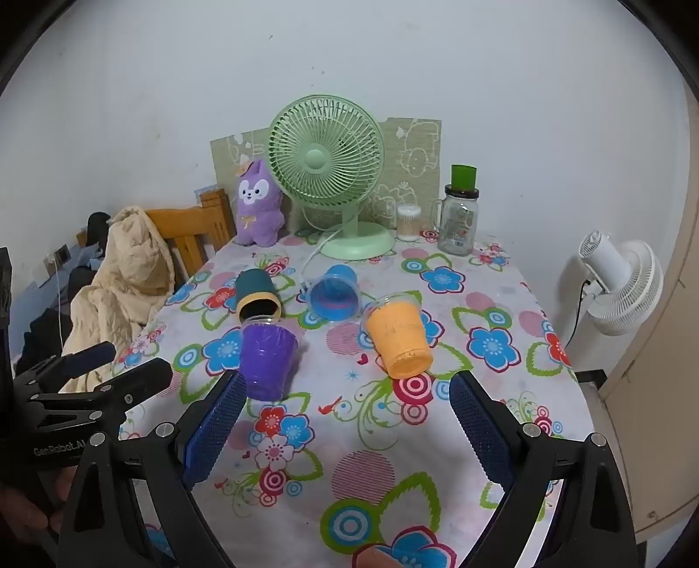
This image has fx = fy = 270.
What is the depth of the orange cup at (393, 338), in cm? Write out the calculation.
Real size ≈ 6.1 cm
Opposite edges: (373, 344), (425, 331)
Apparent size = √((425 - 373)² + (344 - 331)²) = 54 px
Depth = focal length × real size / apparent size = 270 × 6.1 / 54 = 30.5 cm
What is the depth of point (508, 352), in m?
0.314
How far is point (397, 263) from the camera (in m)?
0.521
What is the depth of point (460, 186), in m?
0.463
